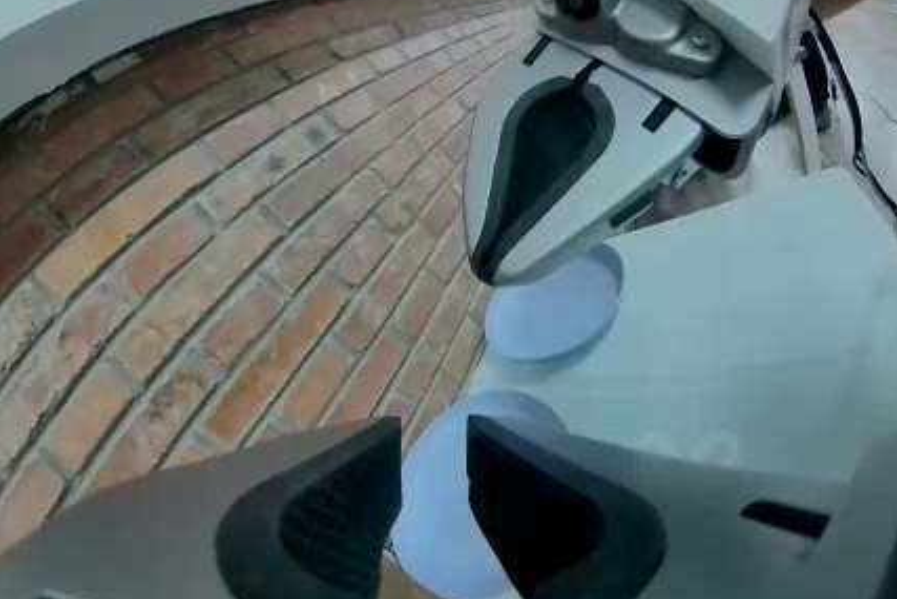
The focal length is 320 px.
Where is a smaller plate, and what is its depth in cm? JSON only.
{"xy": [555, 314], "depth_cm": 51.9}
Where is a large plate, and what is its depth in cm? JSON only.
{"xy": [440, 549], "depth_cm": 31.6}
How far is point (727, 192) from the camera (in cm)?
130.8
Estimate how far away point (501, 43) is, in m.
1.09
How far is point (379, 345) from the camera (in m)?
0.46
